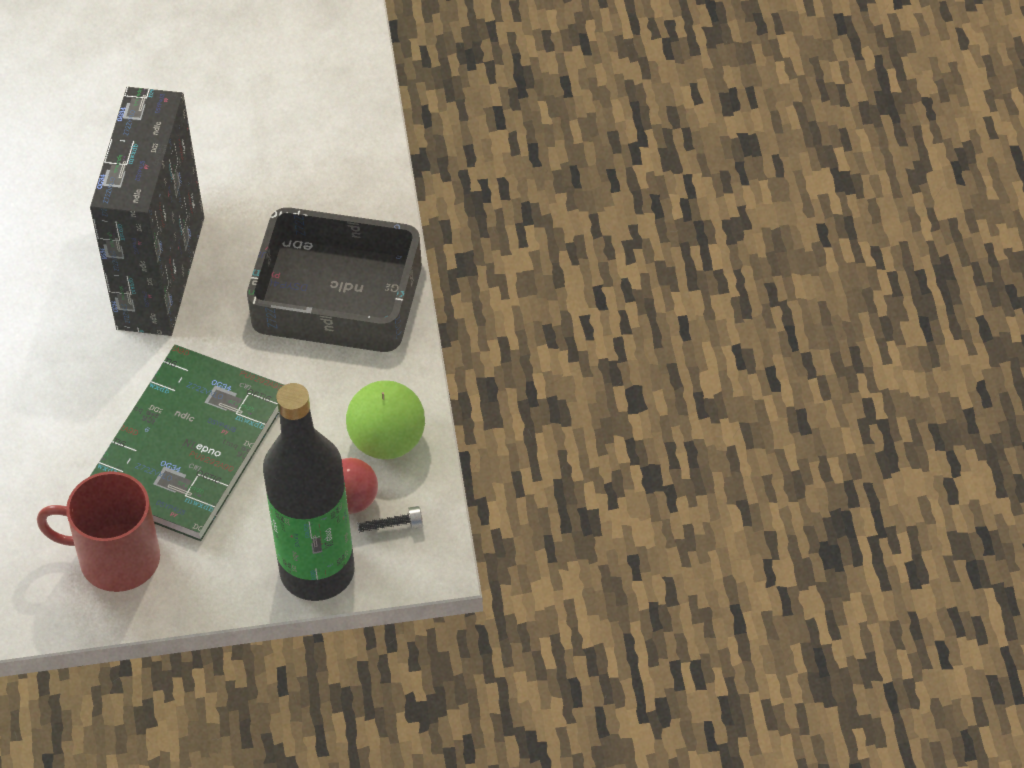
Operator: how far between the bottle seen at <307, 503> and the spot at pixel <271, 407>
Give it in feet. Round it. Tell me briefly.
Robot: Approximately 1 ft.
Operator: How far away does the bottle seen at <307, 503> sit from the point where this was shot? Give it in feet. Round it. Tell me briefly.
Robot: 10 ft from the camera.
Operator: Depth to the box seen at <148, 210>, please. Give it in feet. Round it. Tell me briefly.
Robot: Roughly 10 ft.
Operator: Need the farther of the spot at pixel <149, 489> and the spot at pixel <761, 274> from the camera. Tell me briefly.
Robot: Probably the spot at pixel <761, 274>.
Operator: Is the bin seen at <335, 279> more than 20 ft from where the picture was taken?
Robot: No.
Operator: Say the depth of the spot at pixel <766, 680>. Give it in feet. Round it. Answer in a sentence.
Robot: It's 13 ft away.
